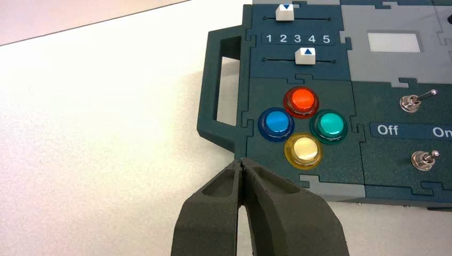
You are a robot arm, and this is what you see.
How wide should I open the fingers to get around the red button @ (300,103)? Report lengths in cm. 3.1
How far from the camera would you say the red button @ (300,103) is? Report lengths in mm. 209
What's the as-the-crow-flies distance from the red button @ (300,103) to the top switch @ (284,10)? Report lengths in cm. 10.6
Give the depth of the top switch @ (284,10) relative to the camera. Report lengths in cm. 24.0
